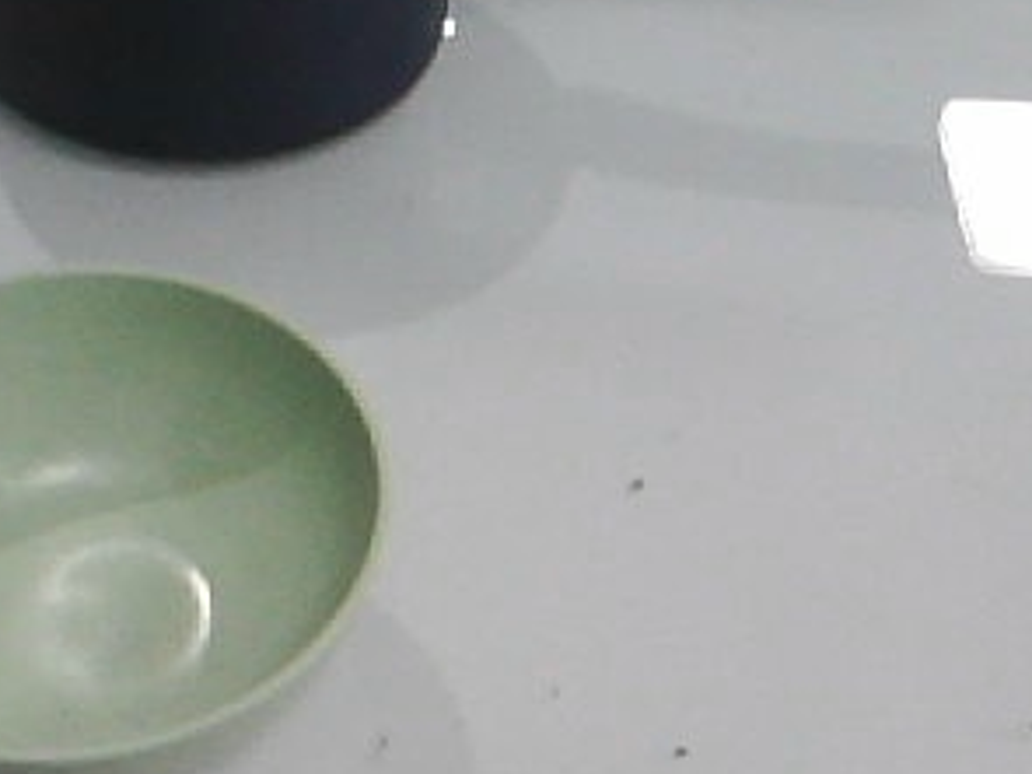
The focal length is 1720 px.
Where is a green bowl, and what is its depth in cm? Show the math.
Position in the image: (64, 523)
Edges: (62, 274), (62, 761)
Apparent size = 761 - 274 = 487 px
Real size ~ 11.6 cm
Distance = focal length * real size / apparent size = 1720 * 11.6 / 487 = 41.0 cm
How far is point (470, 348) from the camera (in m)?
0.484
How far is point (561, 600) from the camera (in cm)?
43.2
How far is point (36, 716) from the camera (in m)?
0.401
